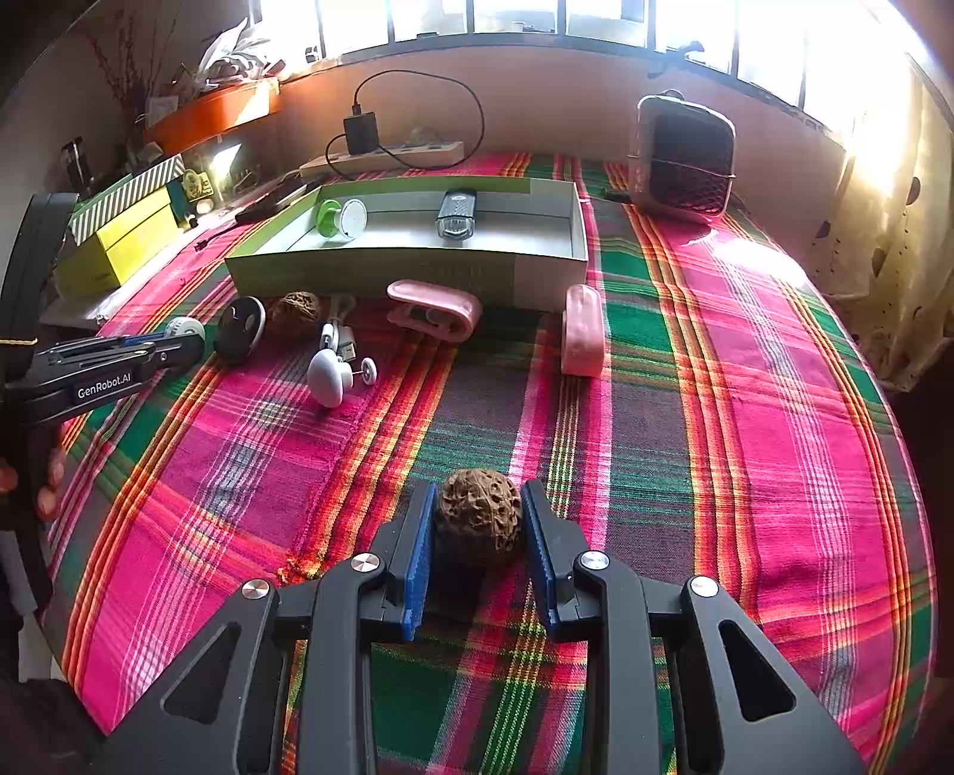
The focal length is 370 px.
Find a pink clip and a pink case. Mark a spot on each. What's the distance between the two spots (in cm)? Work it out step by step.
Pink clip: at (434, 309), depth ≈ 17.2 cm
Pink case: at (584, 338), depth ≈ 15.3 cm
Difference in the image plane ≈ 6.9 cm
Depth difference = 17.2 − 15.3 = 1.9 cm
Total distance = √(difference in the image plane² + depth difference²) = √(6.9² + 1.9²) = 7.2 cm
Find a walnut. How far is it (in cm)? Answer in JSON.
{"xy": [479, 517], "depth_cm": 10.0}
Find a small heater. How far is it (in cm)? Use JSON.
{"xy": [683, 158], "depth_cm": 25.3}
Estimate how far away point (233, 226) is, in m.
0.348
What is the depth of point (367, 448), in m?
0.145
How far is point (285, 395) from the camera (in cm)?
16.7
